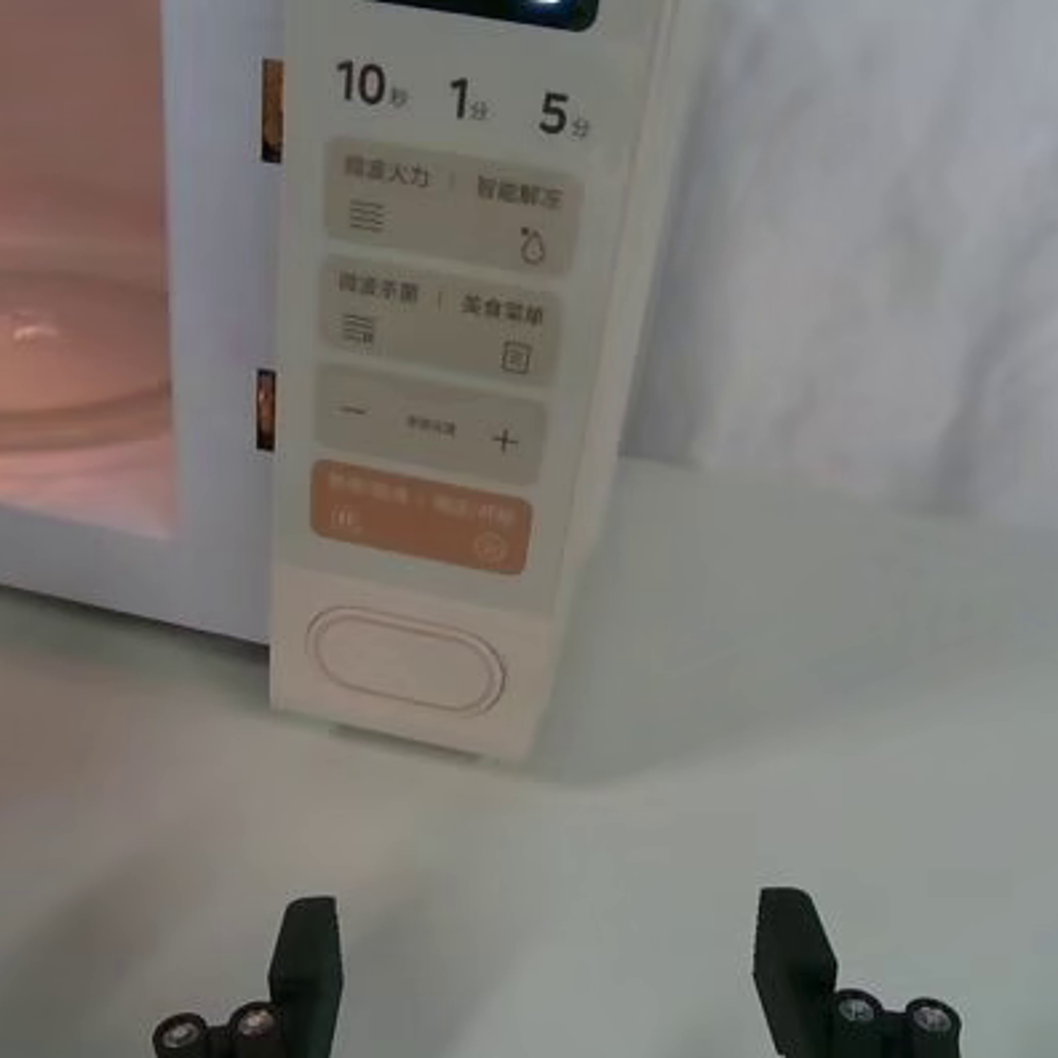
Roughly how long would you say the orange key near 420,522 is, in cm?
It measures roughly 5.8 cm.
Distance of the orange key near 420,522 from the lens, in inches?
10.8 in from the camera.
